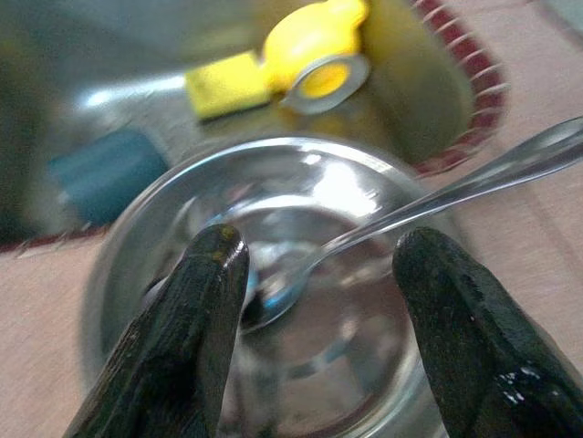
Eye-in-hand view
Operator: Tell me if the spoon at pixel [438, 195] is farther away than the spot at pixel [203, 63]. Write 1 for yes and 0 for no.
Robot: 0
